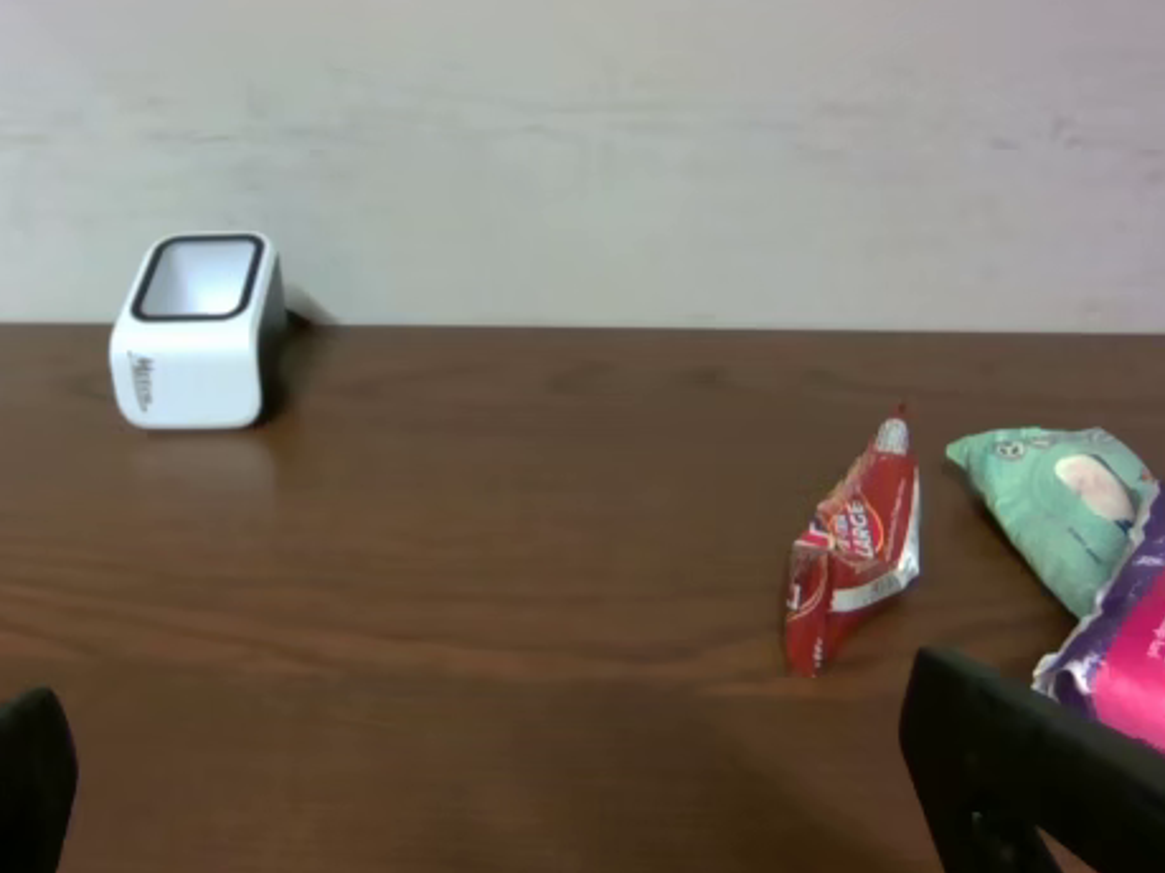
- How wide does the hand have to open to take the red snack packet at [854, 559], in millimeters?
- ~45 millimeters.
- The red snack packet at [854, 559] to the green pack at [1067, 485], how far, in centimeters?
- ~11.3 centimeters.
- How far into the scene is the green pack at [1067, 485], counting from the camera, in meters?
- ~0.357 meters.
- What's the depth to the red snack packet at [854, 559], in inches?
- ~13.0 inches.
